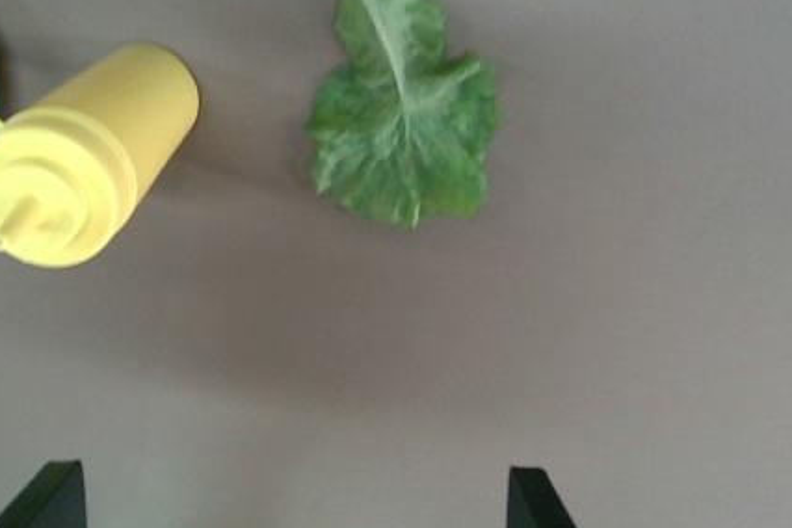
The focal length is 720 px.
L/R of the leaf w.r.t. gripper = right
Up or down in image to aim the gripper at the leaf = up
TCP advance needed to reach the leaf = 273 millimetres
